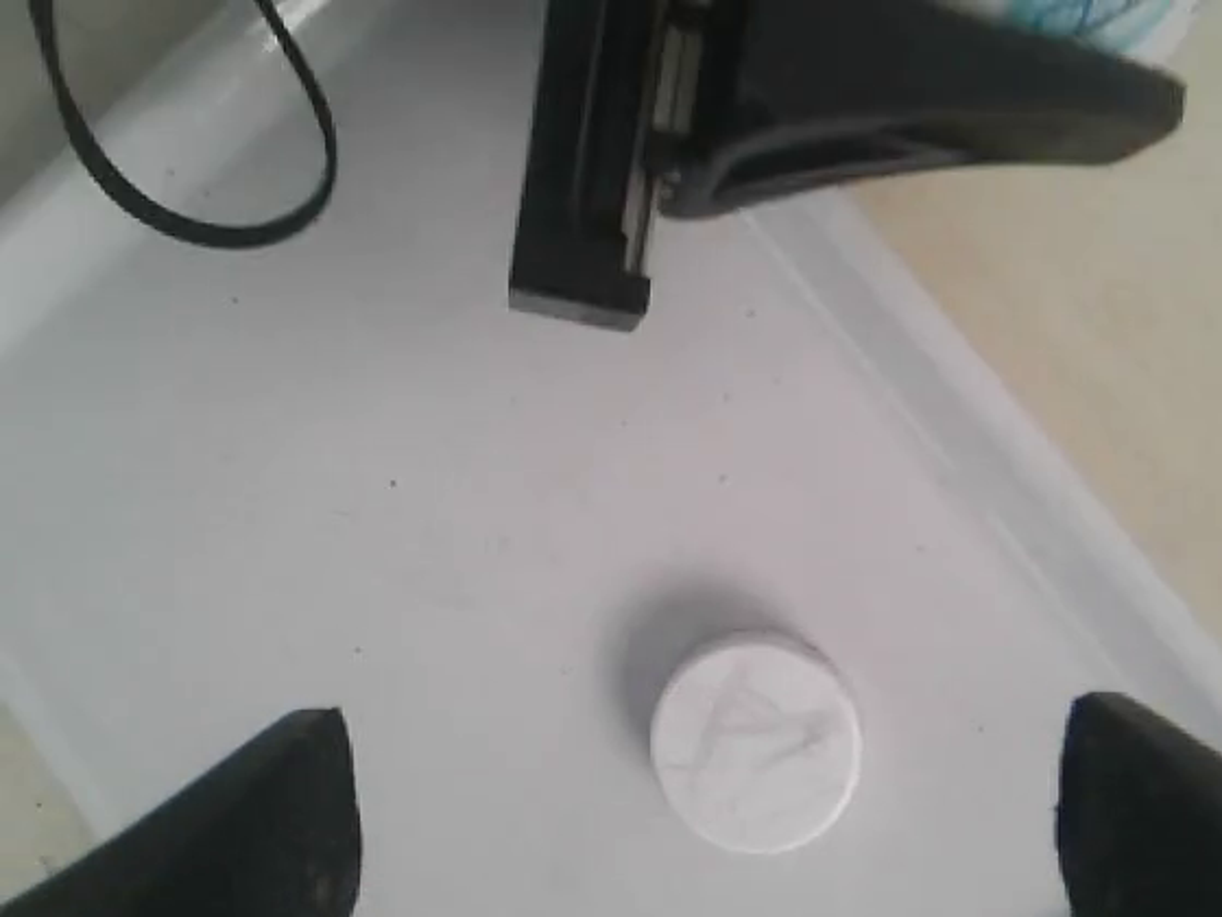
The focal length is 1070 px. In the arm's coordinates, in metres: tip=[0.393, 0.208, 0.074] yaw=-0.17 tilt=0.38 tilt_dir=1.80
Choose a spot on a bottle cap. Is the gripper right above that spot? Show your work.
Bottle cap: at (753, 741)
Spot straight below the gripper: (763, 660)
Gap right in the picture ≈ -0.001 m
Gap up in the picture ≈ -0.015 m
Picture right, in the arm's axes = (cos(yaw), sin(yaw)) = (cos(-0.17), sin(-0.17)) = (0.986, -0.169)
Picture up, in the arm's axes = (-sin(yaw), cos(yaw)) = (0.169, 0.986)
Move = gap right × picture right + gap up × picture up = -0.001 × (0.986, -0.169) + (-0.015) × (0.169, 0.986) = (-0.004, -0.015) m
Goal = tip + move = (0.393, 0.208) + (-0.004, -0.015) = (0.389, 0.193) m
Length of the move = √((-0.004)² + (-0.015)²) = 0.016 m
Lined up (within 0.02 m)? 0.016 < 0.02, so yes
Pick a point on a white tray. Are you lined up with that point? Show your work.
White tray: at (415, 546)
Spot straight below the gripper: (763, 660)
Gap right in the picture ≈ -0.072 m
Gap up in the picture ≈ 0.018 m
Picture right, in the arm's axes = (cos(yaw), sin(yaw)) = (cos(-0.17), sin(-0.17)) = (0.986, -0.169)
Picture up, in the arm's axes = (-sin(yaw), cos(yaw)) = (0.169, 0.986)
Move = gap right × picture right + gap up × picture up = -0.072 × (0.986, -0.169) + 0.018 × (0.169, 0.986) = (-0.068, 0.030) m
Goal = tip + move = (0.393, 0.208) + (-0.068, 0.030) = (0.325, 0.238) m
Length of the move = √((-0.068)² + 0.030²) = 0.074 m
Lined up (within 0.02 m)? 0.074 ≥ 0.02, so no
